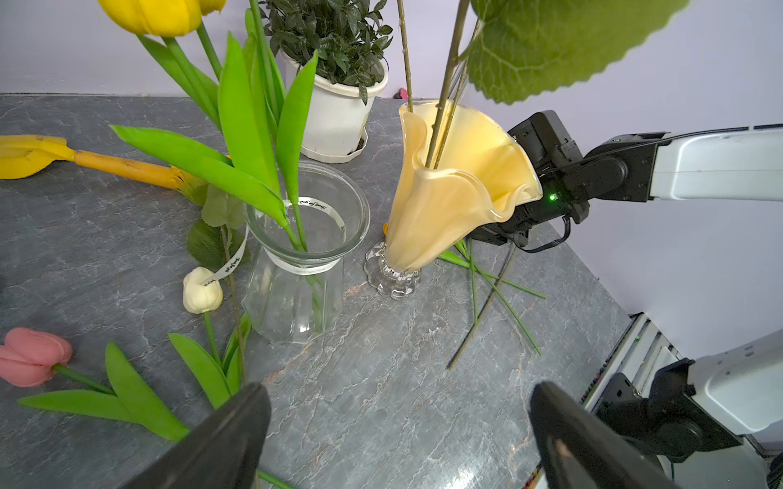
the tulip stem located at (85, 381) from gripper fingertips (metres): 0.309
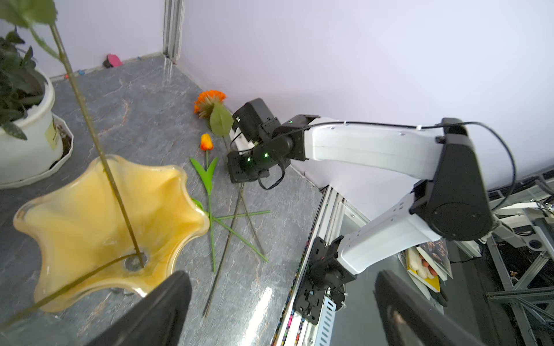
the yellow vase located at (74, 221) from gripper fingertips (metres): 0.238
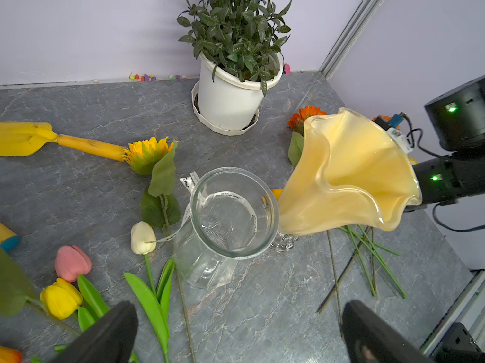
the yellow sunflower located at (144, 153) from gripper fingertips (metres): 0.310
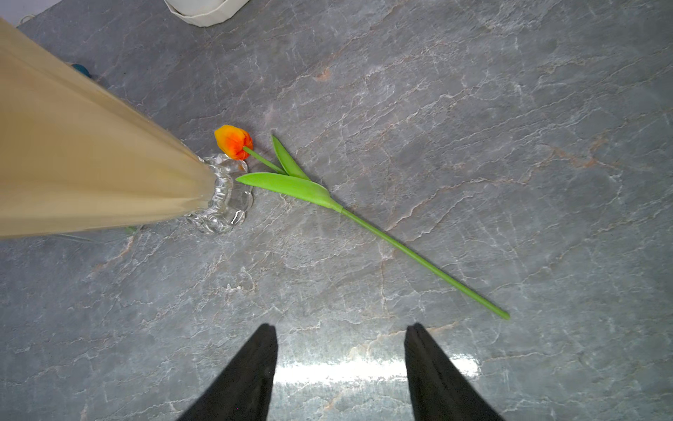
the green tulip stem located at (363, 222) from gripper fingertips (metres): 0.142
